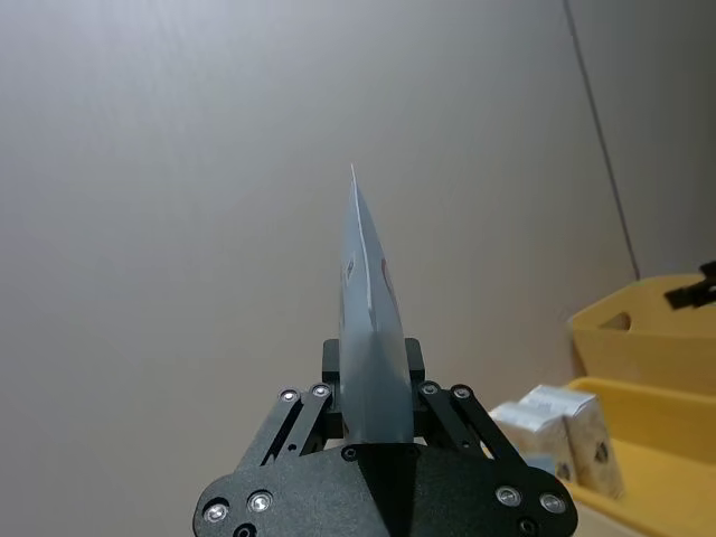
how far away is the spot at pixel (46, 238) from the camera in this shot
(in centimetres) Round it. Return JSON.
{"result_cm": 34}
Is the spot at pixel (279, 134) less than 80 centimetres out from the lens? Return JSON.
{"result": true}
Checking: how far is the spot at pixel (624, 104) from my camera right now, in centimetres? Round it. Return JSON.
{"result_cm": 65}
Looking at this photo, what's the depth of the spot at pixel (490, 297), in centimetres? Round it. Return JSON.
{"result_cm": 53}
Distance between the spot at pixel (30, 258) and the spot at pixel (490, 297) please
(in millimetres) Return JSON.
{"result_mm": 453}
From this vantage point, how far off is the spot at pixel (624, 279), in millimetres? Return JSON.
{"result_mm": 635}
